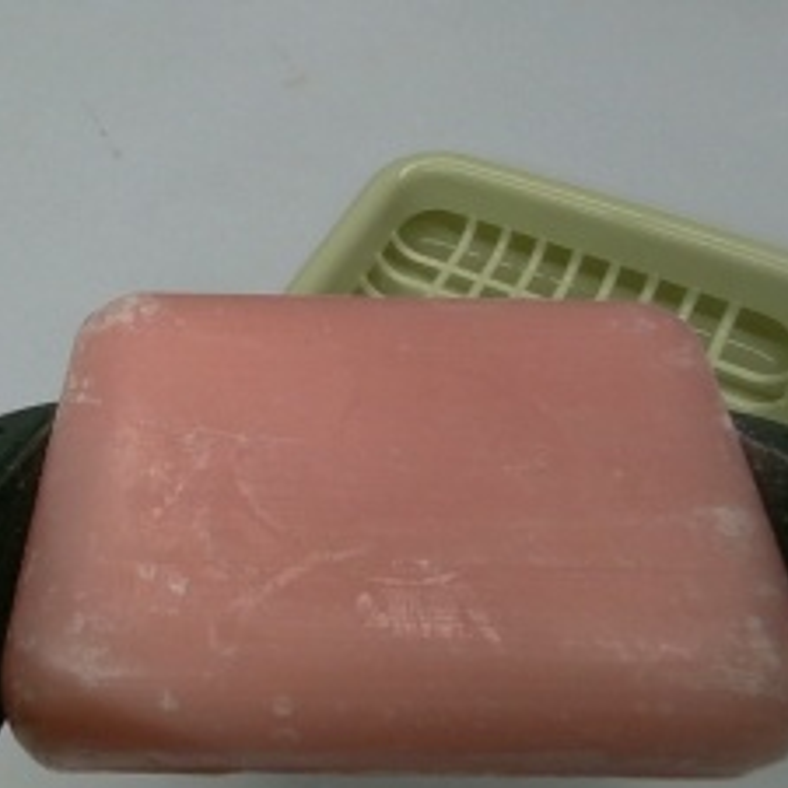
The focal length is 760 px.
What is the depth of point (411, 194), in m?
0.205
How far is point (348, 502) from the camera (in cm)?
7.6
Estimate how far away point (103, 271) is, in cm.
24.1
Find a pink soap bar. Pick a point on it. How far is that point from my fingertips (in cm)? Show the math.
Where the fingertips would meet: at (377, 478), depth ≈ 11.2 cm
Pink soap bar: at (404, 551), depth ≈ 7.3 cm
Forward = object depth - fingertip depth = 7.3 - 11.2 = -3.9 cm
Right of the fingertips ≈ -0.1 cm
Down from the fingertips ≈ 0.4 cm
Total distance = √(forward² + right² + down²) = √((-3.9)² + (-0.1)² + 0.4²) = 3.9 cm
